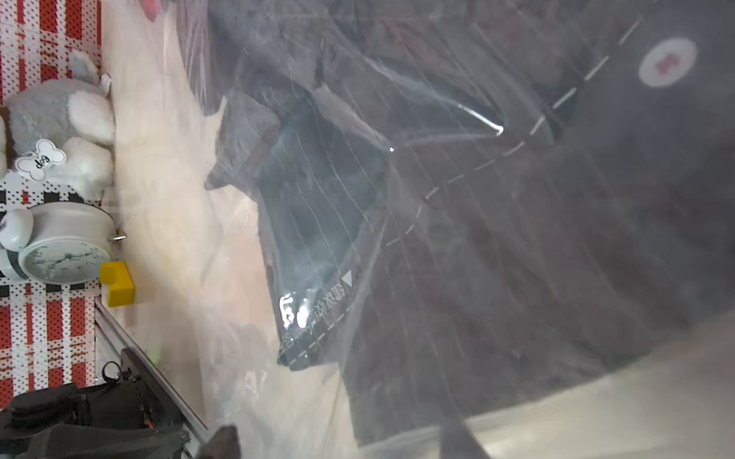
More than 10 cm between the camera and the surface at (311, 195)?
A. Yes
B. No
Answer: A
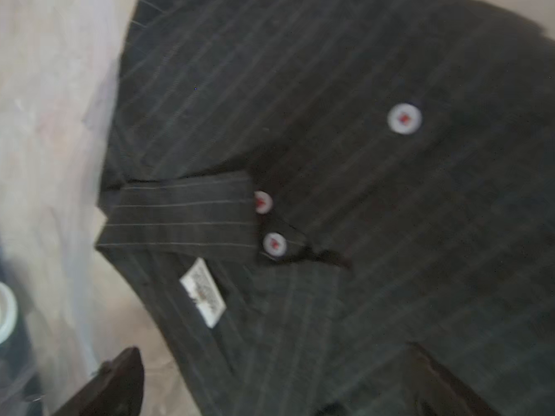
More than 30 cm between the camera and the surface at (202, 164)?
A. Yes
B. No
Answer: B
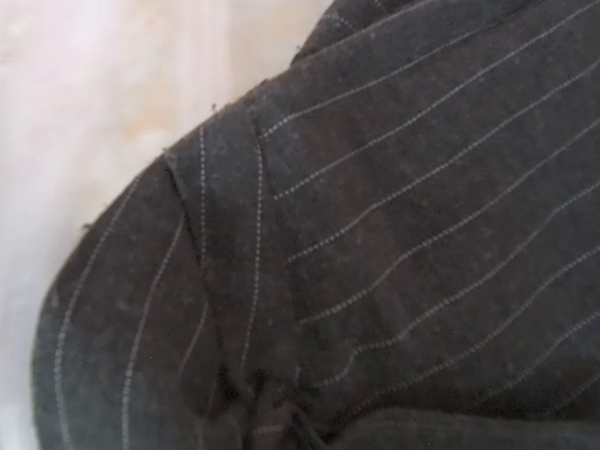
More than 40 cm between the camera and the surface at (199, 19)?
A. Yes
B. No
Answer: B
